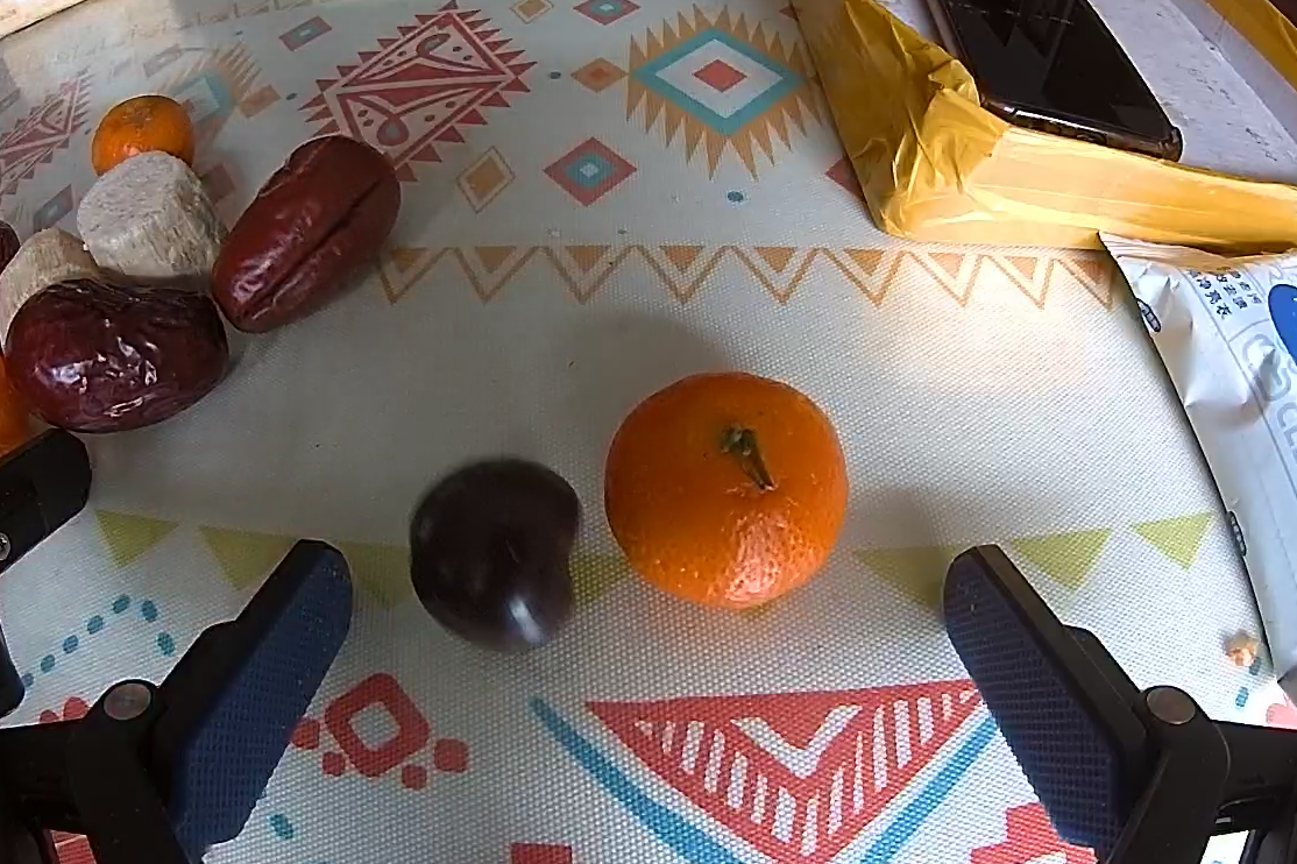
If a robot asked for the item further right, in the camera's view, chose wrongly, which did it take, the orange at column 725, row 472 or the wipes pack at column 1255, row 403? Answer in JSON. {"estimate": "the orange"}
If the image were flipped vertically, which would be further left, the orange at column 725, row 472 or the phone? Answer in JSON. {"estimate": "the orange"}
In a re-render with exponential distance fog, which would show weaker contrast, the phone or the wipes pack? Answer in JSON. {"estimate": "the phone"}
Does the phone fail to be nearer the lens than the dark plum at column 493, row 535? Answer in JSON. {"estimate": "yes"}
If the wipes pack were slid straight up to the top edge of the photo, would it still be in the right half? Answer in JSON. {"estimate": "yes"}
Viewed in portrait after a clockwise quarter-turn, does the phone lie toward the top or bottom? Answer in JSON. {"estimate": "bottom"}
